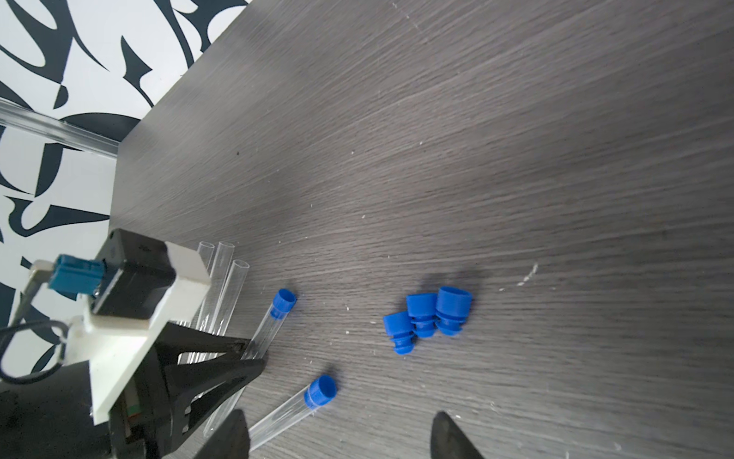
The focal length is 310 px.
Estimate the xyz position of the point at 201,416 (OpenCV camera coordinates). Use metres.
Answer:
(-0.121, 0.127, 0.212)

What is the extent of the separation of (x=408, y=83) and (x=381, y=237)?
9.9 centimetres

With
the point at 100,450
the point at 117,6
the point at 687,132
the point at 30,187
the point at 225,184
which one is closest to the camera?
the point at 687,132

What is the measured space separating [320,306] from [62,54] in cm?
58.4

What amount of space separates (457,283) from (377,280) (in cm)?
5.3

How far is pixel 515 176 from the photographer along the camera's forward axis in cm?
16.2

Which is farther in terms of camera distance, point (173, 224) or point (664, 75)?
point (173, 224)

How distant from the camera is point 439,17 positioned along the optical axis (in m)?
0.212

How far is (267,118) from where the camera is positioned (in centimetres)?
32.2

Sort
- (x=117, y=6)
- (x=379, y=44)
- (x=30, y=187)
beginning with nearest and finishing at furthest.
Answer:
(x=379, y=44) < (x=117, y=6) < (x=30, y=187)

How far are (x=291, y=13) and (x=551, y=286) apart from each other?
0.341 metres

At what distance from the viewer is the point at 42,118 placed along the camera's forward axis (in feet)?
1.907

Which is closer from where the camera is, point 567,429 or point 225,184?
point 567,429

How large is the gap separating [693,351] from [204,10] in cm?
55.2

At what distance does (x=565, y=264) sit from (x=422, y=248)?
0.231 ft

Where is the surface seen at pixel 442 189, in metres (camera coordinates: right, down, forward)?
(0.043, -0.021, 0.185)

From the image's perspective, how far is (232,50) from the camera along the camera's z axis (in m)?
0.413

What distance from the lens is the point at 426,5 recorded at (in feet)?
0.724

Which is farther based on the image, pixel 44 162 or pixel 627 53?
pixel 44 162

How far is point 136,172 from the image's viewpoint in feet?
1.911

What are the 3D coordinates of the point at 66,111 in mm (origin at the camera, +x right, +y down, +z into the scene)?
(-581, -212, 576)

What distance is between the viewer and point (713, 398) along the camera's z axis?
108 mm

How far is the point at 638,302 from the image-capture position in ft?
0.407
